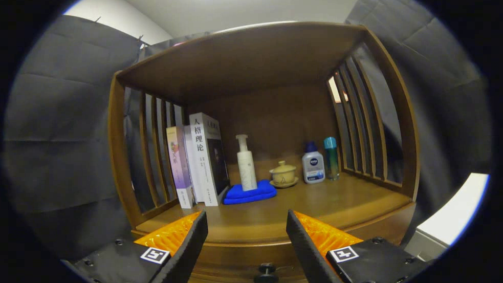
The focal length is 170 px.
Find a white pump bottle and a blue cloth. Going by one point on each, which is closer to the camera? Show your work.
White pump bottle: at (244, 156), depth: about 46.6 cm
Blue cloth: at (237, 197), depth: about 39.9 cm
Compare the depths: 39.9 < 46.6
Closer to the camera: blue cloth
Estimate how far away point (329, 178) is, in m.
0.457
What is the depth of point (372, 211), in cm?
20.6
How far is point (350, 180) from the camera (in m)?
0.399
